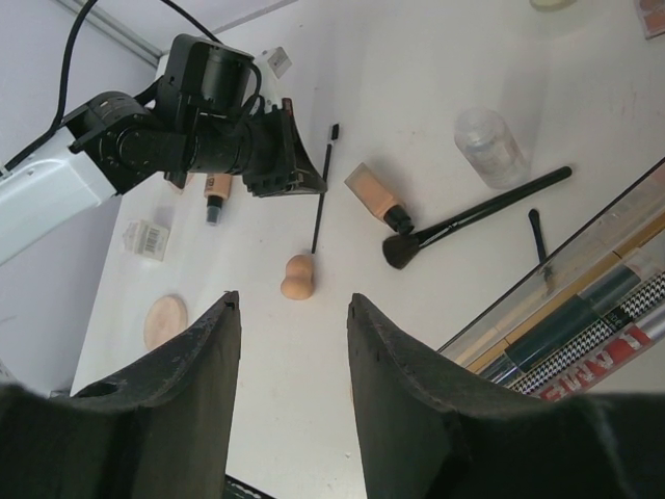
Prompt: how much further forward from the fingertips to the black makeup brush
Use centimeters.
Response: 21 cm or so.

Prompt: What is the lateral distance, with direction, from the gripper tips to the black makeup brush in centimeters?
Response: Maybe 11 cm to the right.

